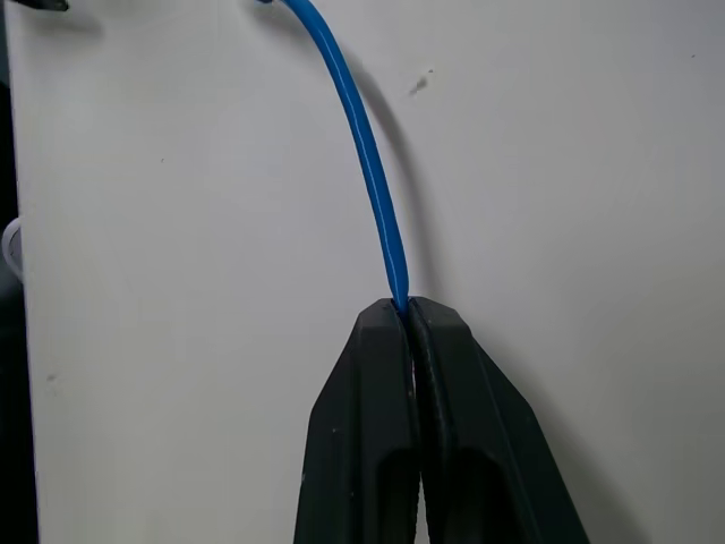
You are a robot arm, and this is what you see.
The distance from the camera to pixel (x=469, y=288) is 0.107 meters.
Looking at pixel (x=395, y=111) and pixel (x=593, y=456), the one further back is pixel (x=395, y=111).
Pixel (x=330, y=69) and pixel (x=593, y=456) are 0.100 meters apart.
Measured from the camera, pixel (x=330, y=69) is 0.101 meters away.
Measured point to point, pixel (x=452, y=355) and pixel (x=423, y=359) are 0.006 meters apart.
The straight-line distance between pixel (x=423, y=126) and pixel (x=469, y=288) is 0.048 meters.
